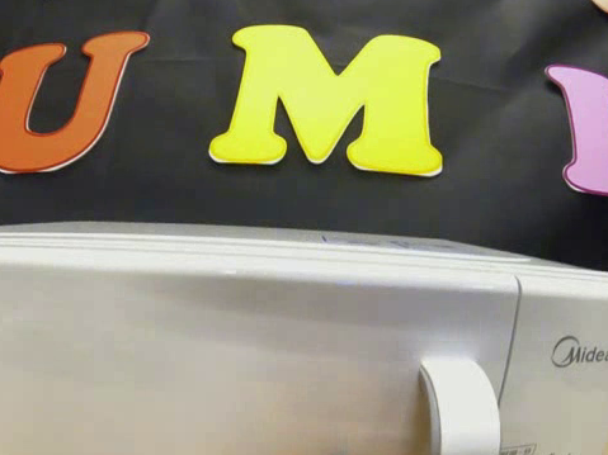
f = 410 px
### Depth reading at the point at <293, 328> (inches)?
It's roughly 4.5 in from the lens.

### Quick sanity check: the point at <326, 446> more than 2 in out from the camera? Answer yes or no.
yes

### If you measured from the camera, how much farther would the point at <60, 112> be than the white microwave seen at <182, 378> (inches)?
It's 16.9 in farther away.

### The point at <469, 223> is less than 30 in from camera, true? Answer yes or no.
yes

